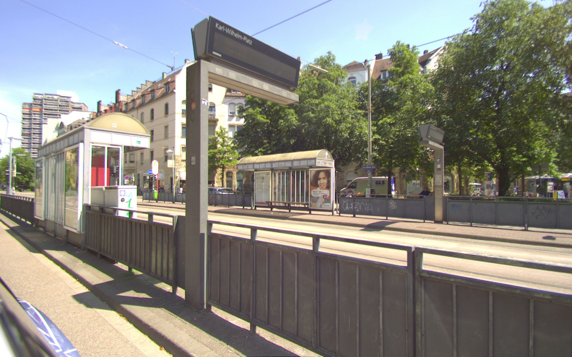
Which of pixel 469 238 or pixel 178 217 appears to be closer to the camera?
pixel 469 238

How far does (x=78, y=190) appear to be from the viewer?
244 inches

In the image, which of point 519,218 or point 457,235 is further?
point 519,218

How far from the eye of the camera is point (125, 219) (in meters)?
4.71

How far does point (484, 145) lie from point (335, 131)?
9.92 metres

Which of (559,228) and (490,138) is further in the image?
(490,138)

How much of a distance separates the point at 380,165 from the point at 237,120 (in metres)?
27.2

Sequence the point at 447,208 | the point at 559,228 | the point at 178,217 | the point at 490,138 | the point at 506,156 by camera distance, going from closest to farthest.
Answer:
the point at 559,228 → the point at 447,208 → the point at 178,217 → the point at 506,156 → the point at 490,138

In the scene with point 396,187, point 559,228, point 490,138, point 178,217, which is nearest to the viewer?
point 559,228

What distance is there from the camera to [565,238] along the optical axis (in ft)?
24.3

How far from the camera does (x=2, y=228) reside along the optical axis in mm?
10845

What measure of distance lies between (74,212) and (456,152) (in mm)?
20438

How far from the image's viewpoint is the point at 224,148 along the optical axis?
141ft

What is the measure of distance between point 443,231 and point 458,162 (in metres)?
12.5

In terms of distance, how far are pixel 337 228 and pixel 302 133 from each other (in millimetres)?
20093

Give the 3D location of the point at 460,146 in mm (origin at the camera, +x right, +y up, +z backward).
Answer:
(10472, 1762, -17406)

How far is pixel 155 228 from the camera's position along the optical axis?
10.4m

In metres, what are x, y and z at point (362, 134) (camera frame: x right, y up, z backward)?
(6.42, 3.29, -23.63)

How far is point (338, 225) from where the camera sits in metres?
11.0

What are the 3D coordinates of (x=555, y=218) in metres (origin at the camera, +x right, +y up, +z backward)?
(7.82, -1.15, -8.47)

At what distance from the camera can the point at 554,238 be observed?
744 centimetres

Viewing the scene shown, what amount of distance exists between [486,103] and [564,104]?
139 inches

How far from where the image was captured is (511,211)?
9.12m
